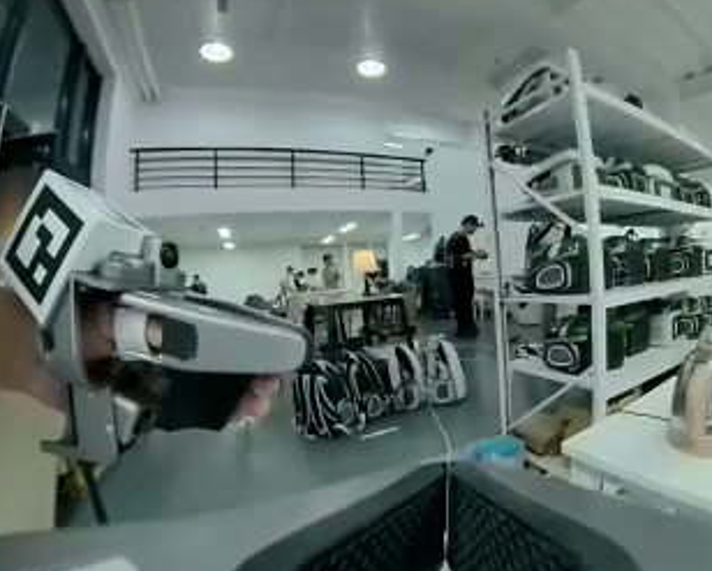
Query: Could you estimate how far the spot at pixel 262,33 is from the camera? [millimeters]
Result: 4791 mm or so.
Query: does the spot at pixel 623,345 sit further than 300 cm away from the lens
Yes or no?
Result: no
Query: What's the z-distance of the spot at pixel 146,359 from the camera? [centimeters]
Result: Its depth is about 19.3 cm.
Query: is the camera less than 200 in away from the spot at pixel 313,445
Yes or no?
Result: yes
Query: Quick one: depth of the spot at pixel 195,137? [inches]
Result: The spot at pixel 195,137 sits about 258.2 in away.
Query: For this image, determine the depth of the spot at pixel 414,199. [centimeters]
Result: Approximately 746.5 cm.
